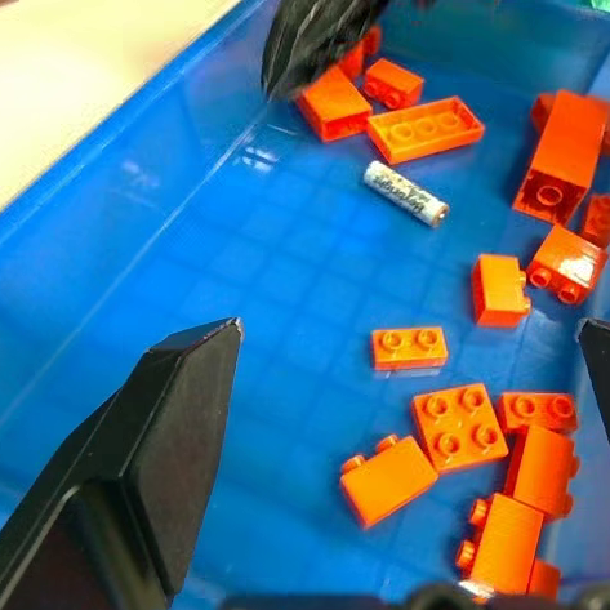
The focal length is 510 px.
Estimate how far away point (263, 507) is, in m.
0.172
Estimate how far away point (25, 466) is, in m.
0.169
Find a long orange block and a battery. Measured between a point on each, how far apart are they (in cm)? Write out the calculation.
Long orange block: pixel (435, 128), depth: about 27.3 cm
Battery: pixel (403, 192), depth: about 24.7 cm
Difference across the image: about 4.5 cm
Depth difference = 27.3 - 24.7 = 2.6 cm
Straight-line distance = sqrt(difference across the image^2 + depth difference^2) = sqrt(4.5^2 + 2.6^2) = 5.2 cm
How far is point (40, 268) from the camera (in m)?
0.171
